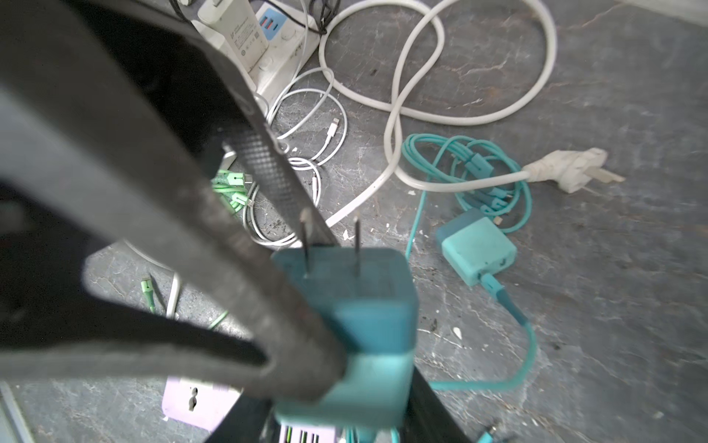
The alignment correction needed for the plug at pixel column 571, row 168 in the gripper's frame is 0.186 meters right and 0.035 meters up.
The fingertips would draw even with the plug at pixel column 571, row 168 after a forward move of 0.128 meters.
